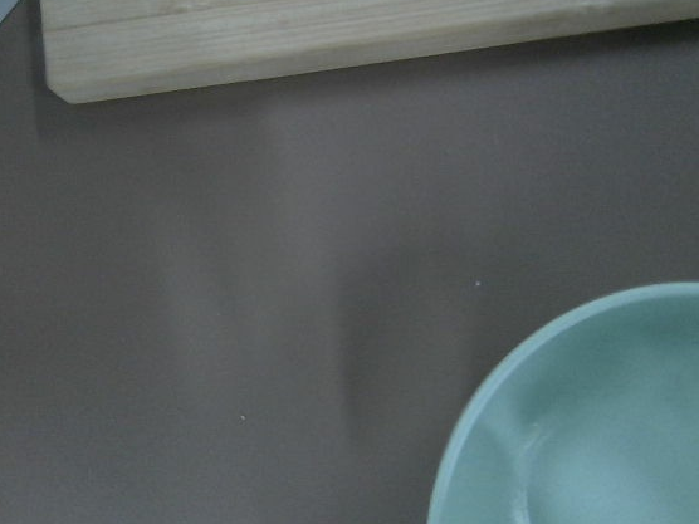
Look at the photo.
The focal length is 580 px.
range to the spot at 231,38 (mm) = 192
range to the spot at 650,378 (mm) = 188
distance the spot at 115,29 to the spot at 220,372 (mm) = 120
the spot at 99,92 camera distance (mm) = 196
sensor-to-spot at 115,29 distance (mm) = 192
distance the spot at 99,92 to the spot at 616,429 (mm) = 205
